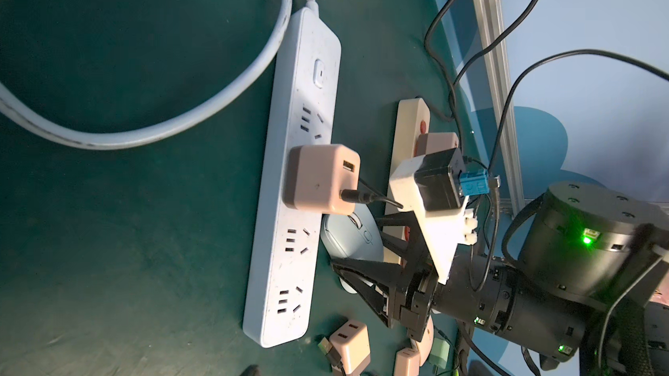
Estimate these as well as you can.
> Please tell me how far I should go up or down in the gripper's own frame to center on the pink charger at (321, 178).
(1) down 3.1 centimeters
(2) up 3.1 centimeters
(2) up 3.1 centimeters
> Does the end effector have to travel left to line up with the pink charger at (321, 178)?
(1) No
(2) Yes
(2) Yes
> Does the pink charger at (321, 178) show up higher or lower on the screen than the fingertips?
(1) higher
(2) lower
(1) higher
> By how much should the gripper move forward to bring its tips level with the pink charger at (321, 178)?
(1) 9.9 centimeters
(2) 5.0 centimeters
(1) 9.9 centimeters
